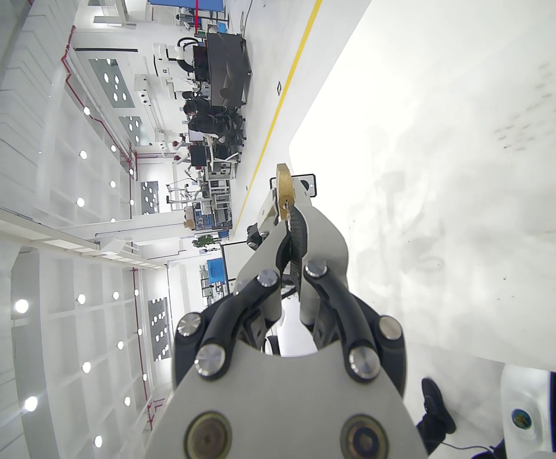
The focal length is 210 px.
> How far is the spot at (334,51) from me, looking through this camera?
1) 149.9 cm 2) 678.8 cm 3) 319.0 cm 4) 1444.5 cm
1)
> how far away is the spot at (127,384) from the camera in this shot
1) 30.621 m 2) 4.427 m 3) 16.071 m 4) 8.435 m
2)
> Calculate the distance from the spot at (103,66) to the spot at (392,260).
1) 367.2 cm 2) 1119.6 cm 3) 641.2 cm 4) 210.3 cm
3)
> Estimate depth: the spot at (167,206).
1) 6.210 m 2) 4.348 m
1)
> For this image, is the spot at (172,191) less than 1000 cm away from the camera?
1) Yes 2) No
1)
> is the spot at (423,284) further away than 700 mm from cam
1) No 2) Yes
1)
